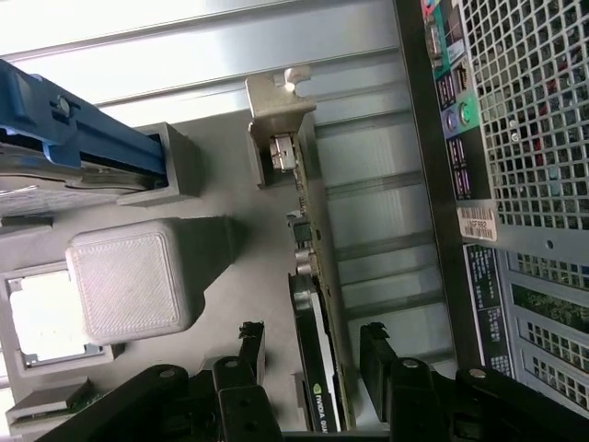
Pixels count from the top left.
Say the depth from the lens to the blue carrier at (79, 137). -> About 11.1 centimeters from the camera.
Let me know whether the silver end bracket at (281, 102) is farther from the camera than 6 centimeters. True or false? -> true
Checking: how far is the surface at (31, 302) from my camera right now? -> 21.0 centimeters, roughly.
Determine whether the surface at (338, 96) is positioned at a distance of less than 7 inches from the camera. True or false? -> false
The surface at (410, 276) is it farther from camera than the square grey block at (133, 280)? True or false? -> true
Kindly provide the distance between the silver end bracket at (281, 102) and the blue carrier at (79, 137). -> That's roughly 6.3 centimeters.
